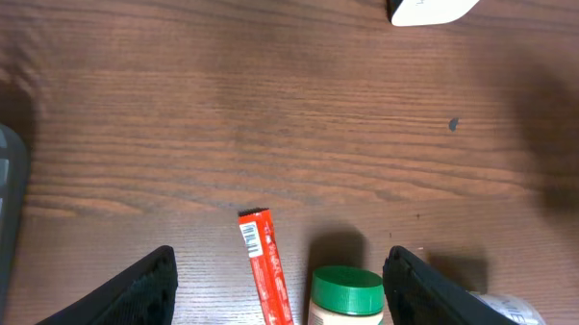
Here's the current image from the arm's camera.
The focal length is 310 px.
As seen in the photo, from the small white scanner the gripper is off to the left.
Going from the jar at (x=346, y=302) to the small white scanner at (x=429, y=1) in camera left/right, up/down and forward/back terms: 9.1 cm right, 27.5 cm up and 4.3 cm forward.
